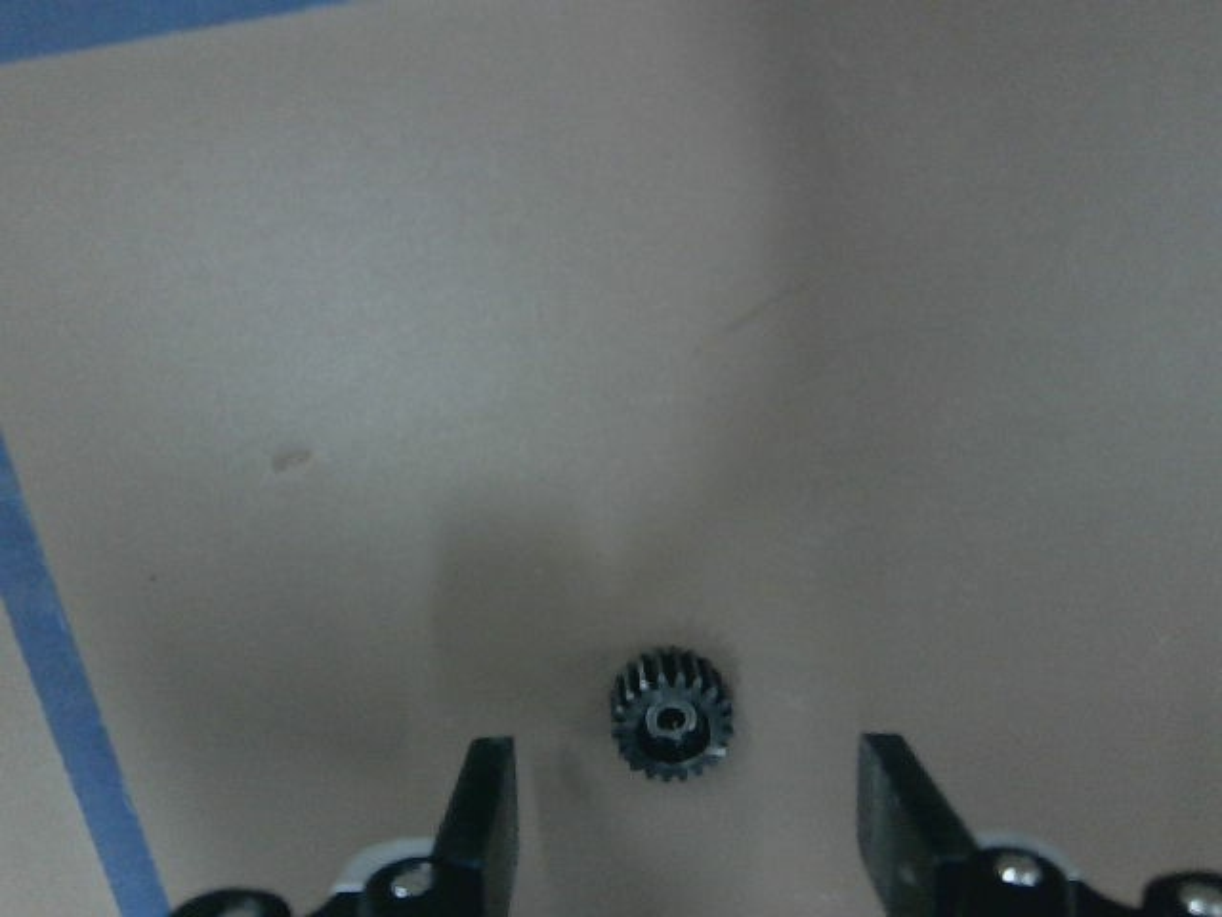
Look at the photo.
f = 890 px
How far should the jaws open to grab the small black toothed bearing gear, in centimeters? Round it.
2 cm

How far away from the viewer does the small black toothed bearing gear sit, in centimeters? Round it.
16 cm

